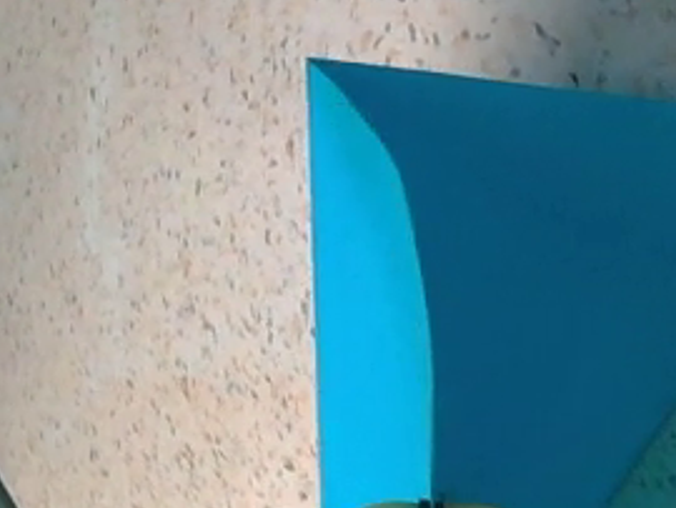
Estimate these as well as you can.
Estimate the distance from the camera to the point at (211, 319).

Roughly 10.7 inches from the viewpoint.

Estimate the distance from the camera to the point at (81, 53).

Roughly 12.7 inches from the viewpoint.

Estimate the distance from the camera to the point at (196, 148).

Roughly 10.5 inches from the viewpoint.

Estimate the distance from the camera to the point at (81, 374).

Roughly 13.9 inches from the viewpoint.

